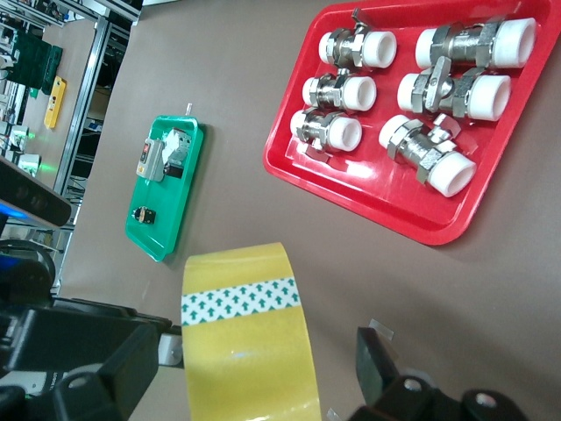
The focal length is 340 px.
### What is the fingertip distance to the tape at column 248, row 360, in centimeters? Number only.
1.5

